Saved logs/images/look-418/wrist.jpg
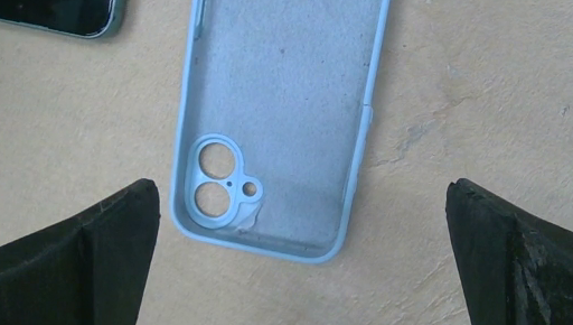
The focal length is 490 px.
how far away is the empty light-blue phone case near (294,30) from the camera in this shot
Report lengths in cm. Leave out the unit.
19.4
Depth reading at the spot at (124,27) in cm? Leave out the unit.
20.9
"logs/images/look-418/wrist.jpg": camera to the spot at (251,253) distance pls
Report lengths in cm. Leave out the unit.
21.8
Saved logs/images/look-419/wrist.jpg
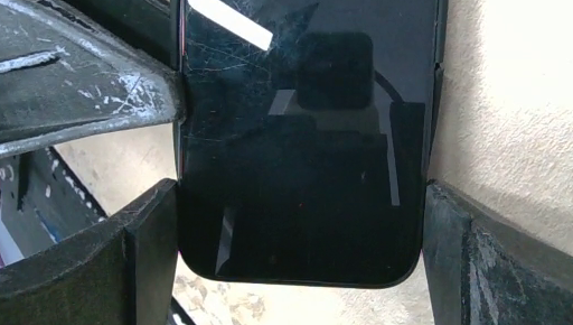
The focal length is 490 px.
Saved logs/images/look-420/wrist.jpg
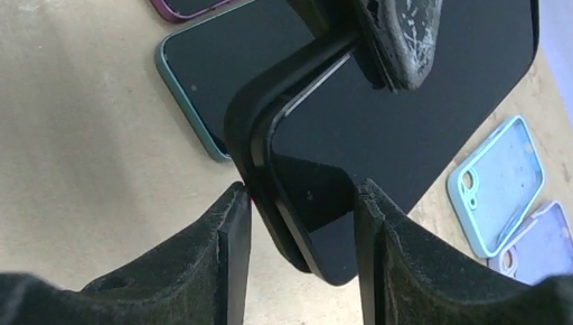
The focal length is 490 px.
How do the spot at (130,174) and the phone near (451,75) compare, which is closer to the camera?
phone near (451,75)
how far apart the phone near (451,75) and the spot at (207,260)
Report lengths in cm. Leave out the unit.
11.8
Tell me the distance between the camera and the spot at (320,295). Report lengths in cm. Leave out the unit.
27.8
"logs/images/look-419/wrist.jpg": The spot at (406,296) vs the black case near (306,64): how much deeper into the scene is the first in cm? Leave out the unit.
3.8
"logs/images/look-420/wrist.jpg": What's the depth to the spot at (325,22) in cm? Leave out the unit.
14.0
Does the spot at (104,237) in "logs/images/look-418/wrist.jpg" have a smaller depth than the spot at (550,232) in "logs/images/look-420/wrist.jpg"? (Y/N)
Y.
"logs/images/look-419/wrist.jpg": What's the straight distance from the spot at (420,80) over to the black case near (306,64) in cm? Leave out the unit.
3.2
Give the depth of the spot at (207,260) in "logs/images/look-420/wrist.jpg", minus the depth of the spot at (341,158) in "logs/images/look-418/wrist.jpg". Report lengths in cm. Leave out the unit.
-11.2
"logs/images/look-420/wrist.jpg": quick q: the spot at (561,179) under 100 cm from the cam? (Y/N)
Y.
